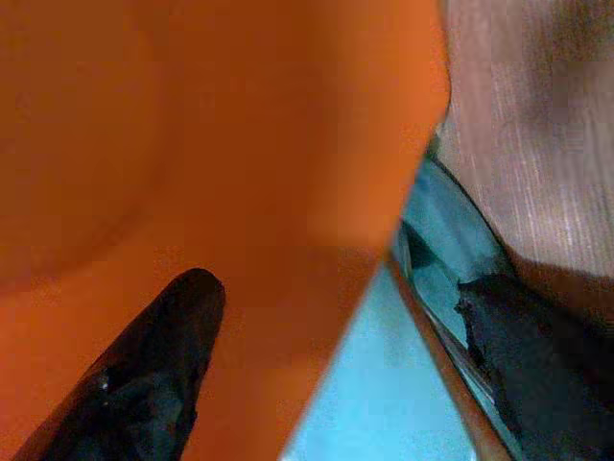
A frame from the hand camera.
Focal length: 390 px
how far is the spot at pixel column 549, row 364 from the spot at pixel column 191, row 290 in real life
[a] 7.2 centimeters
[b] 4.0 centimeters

a

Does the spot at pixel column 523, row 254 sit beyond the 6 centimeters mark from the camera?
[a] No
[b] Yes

b

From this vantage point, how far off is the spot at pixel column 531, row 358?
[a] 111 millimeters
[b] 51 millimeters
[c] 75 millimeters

c

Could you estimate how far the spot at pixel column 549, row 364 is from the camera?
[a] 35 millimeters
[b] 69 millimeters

b

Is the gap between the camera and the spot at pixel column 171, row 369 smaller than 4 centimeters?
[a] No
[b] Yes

a

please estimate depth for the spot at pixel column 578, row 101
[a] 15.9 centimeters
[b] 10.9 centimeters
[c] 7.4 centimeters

c

